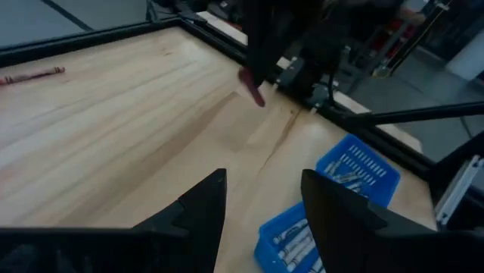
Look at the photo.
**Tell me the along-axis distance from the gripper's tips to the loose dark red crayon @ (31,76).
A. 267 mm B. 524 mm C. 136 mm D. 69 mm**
A

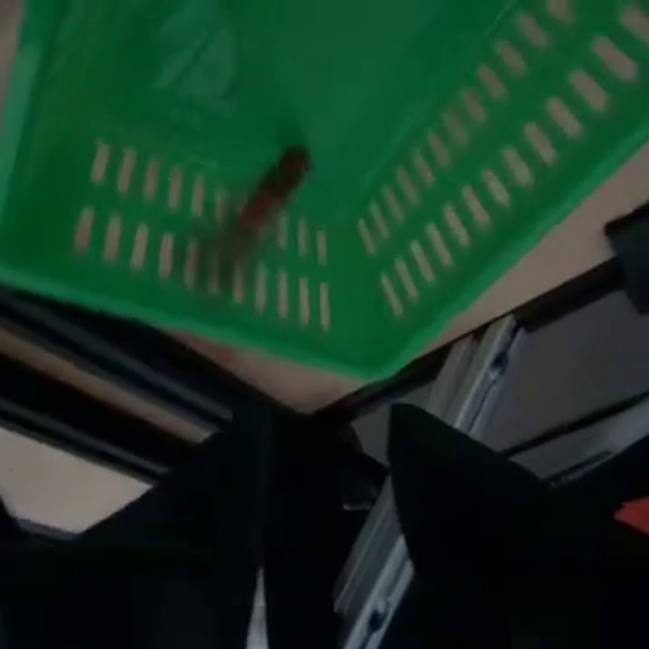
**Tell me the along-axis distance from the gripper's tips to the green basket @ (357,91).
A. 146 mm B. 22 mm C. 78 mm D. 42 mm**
C

